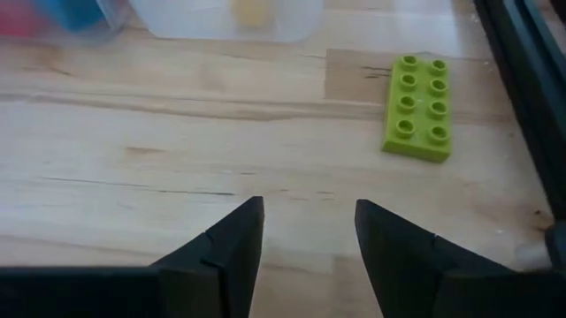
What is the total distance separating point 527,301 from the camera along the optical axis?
4.0cm

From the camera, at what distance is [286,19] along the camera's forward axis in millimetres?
179

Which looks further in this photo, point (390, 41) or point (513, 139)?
point (390, 41)

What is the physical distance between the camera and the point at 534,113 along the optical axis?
143 millimetres

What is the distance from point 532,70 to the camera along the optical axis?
0.15 metres

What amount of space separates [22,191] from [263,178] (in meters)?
0.12

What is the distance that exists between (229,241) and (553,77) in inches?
7.09

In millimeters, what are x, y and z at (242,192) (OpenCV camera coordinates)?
(-19, 15, 138)

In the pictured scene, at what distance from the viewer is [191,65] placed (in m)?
0.18

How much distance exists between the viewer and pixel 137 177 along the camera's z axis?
14.2 cm

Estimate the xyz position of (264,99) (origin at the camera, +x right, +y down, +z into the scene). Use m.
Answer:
(-0.011, -0.034, 0.165)

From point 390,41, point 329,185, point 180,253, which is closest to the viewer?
point 180,253

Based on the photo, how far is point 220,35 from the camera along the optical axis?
0.19 metres

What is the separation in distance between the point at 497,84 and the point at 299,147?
0.411 ft

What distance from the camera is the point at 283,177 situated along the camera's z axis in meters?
0.14

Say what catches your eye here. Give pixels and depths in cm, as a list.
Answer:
- lime brick [416,121]: 14.8 cm

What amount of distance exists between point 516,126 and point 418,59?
63 millimetres

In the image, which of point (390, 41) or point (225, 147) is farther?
point (390, 41)
